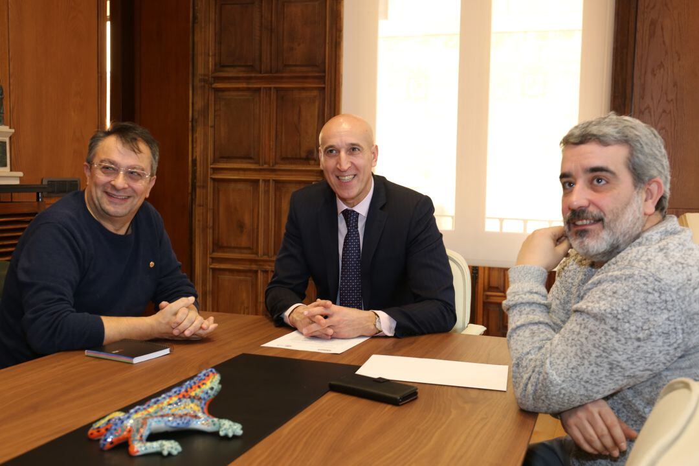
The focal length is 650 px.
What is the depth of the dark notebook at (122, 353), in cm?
165.0
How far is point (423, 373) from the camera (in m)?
1.580
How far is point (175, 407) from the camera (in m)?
1.113
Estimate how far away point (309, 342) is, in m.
1.827
